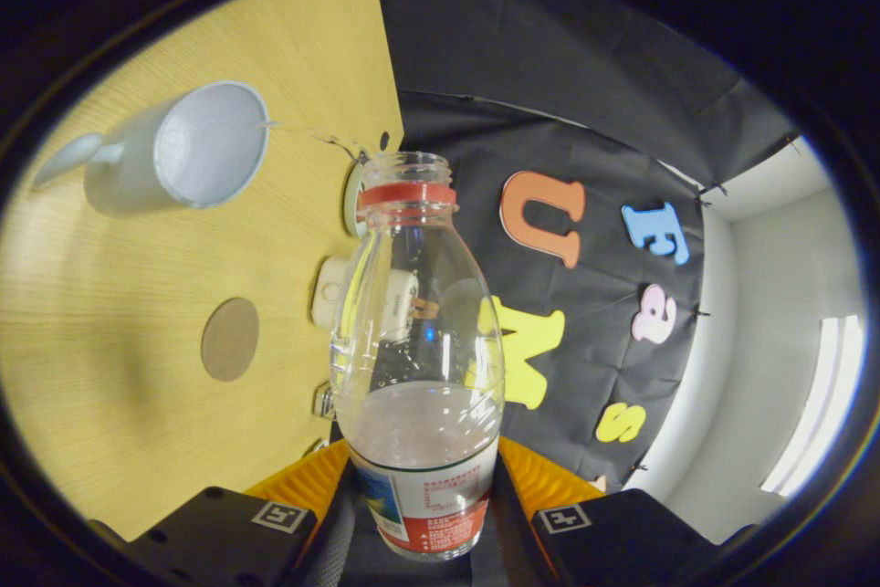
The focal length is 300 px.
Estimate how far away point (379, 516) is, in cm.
10.5
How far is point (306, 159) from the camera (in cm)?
32.9
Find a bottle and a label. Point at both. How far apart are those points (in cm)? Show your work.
Bottle: pixel (418, 368), depth ≈ 8.7 cm
Label: pixel (426, 502), depth ≈ 9.2 cm
Difference across the image ≈ 6.1 cm
Depth difference = 9.2 - 8.7 = 0.5 cm
Straight-line distance = sqrt(difference across the image^2 + depth difference^2) = sqrt(6.1^2 + 0.5^2) = 6.1 cm
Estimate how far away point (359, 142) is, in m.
0.483
